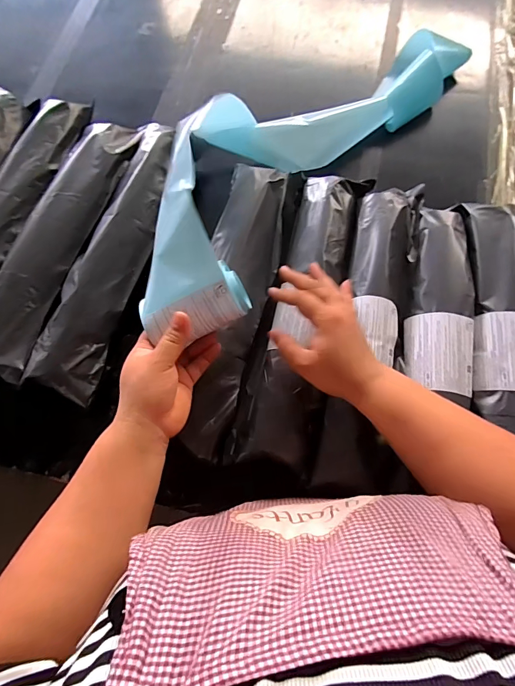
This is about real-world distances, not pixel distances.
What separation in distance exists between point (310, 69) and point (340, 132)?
0.189m

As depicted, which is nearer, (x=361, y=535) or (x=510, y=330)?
(x=361, y=535)

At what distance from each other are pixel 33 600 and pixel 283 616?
21.0cm

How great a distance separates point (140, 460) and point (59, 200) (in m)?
0.402

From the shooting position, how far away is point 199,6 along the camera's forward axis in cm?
76.9

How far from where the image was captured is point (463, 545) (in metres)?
0.246

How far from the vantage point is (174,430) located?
386 millimetres

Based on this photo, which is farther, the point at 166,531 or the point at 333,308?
the point at 333,308

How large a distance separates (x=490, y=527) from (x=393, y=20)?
909mm

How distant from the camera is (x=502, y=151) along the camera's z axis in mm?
642

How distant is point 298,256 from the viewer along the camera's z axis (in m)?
0.526

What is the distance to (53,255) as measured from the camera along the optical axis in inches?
20.66

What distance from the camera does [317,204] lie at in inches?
21.55

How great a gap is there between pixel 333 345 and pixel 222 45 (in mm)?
691

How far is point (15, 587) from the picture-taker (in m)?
0.302

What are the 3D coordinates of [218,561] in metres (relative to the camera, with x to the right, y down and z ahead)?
(-0.026, 0.143, 0.252)

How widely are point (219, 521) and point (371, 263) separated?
0.366 m

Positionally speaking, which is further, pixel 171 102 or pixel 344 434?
pixel 171 102

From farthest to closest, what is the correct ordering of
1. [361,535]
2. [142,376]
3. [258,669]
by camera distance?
[142,376], [361,535], [258,669]

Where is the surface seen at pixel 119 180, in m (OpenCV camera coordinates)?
(-0.206, -0.243, 0.574)

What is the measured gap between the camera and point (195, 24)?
2.492 feet

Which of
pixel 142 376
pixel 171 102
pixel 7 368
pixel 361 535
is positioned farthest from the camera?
pixel 171 102

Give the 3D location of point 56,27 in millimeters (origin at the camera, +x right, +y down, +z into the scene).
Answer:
(-410, -646, 785)
